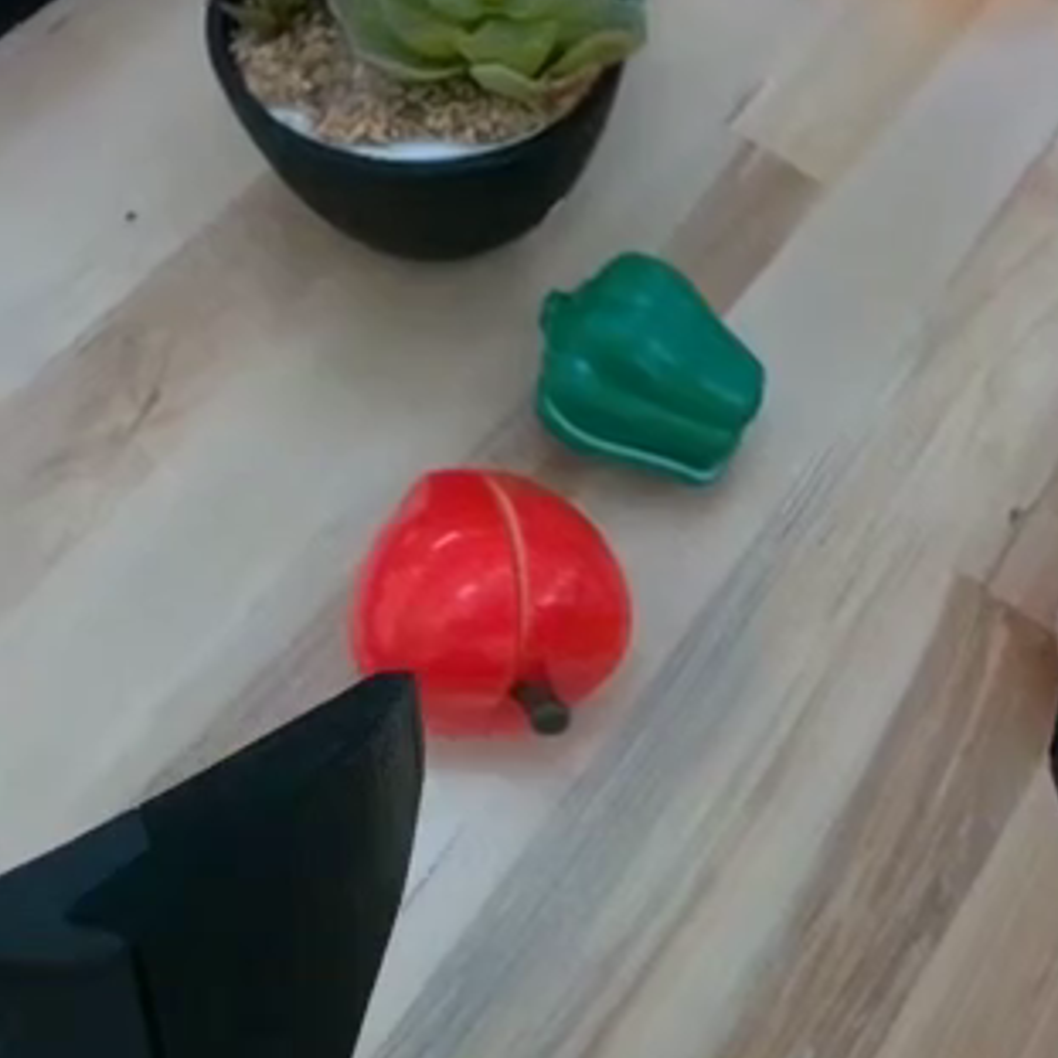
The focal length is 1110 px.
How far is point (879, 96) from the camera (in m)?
0.347
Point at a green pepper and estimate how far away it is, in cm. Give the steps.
Location: (654, 375)
Edges: (546, 335), (759, 393)
Size in pixels = √((759 − 546)² + (393 − 335)²) = 221 px
True size ≈ 5.3 cm
Distance = focal length × true size / size in pixels = 1110 × 5.3 / 221 = 26.6 cm
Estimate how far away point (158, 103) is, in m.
0.321
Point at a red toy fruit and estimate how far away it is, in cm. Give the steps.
Location: (494, 610)
Edges: (388, 523), (589, 691)
Size in pixels = √((589 − 388)² + (691 − 523)²) = 262 px
True size ≈ 5.5 cm
Distance = focal length × true size / size in pixels = 1110 × 5.5 / 262 = 23.3 cm
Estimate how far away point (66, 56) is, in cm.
32.5
